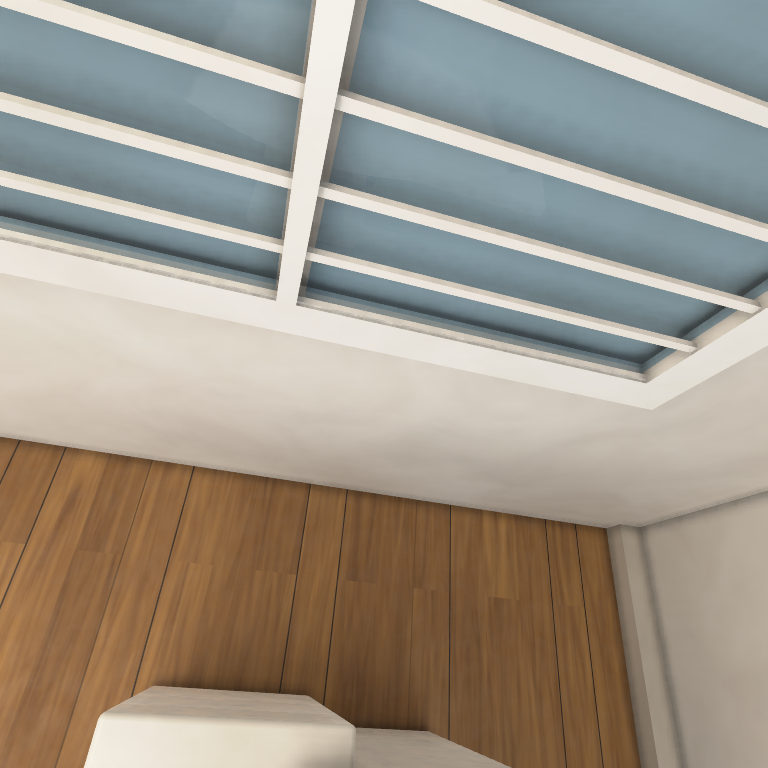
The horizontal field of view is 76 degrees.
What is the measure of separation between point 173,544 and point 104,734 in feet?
2.424

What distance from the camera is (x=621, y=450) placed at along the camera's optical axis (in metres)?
1.266

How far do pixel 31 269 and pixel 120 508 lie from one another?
1012mm

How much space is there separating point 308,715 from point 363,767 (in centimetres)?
14.0

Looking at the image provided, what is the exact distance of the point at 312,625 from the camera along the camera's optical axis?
4.959ft

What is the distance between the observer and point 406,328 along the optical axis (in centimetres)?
78.7

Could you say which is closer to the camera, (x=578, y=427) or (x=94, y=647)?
(x=578, y=427)

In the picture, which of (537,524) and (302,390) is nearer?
(302,390)

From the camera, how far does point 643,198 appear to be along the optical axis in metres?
0.544

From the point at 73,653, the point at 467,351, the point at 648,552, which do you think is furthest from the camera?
the point at 648,552

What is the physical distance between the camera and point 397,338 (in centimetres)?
80.8

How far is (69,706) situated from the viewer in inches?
50.21

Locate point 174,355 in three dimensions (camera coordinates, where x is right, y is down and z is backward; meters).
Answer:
(-0.429, -0.058, -1.008)

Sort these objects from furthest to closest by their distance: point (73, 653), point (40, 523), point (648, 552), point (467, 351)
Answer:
point (648, 552) → point (40, 523) → point (73, 653) → point (467, 351)

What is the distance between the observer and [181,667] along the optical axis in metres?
1.376

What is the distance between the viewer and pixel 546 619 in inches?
67.54

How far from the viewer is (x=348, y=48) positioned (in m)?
0.473

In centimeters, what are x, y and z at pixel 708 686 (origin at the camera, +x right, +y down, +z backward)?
(99.4, 92.7, -150.7)

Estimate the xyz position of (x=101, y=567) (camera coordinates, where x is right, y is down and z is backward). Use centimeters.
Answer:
(-82.3, 53.4, -143.3)

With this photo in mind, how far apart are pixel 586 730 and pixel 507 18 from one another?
192.6 centimetres

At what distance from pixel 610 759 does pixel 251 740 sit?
1.324m

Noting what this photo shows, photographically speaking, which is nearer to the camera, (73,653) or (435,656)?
(73,653)

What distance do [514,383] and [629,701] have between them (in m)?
1.380
